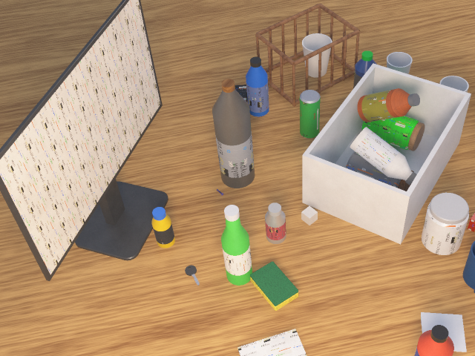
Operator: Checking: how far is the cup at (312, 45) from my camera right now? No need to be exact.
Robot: 195 centimetres
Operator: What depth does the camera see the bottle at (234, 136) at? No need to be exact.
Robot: 155 centimetres
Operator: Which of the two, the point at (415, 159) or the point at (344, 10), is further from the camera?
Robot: The point at (344, 10)
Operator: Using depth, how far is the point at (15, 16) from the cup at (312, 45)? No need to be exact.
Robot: 107 centimetres
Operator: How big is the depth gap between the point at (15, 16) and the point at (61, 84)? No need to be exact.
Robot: 105 centimetres
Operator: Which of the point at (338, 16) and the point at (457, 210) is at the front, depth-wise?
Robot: The point at (457, 210)
